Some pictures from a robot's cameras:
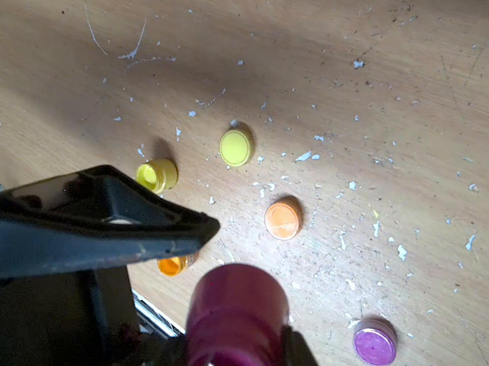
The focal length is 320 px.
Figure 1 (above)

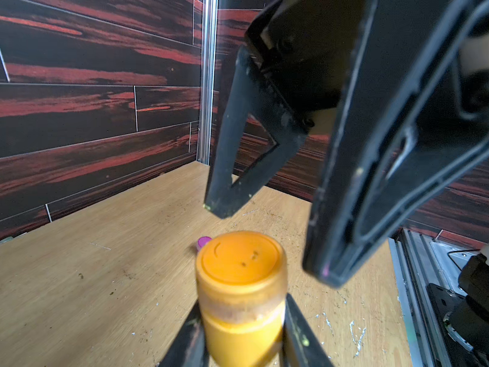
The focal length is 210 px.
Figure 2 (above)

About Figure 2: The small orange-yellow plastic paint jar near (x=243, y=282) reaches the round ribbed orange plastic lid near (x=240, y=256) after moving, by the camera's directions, 1mm to the left, 4mm up and 9mm forward.
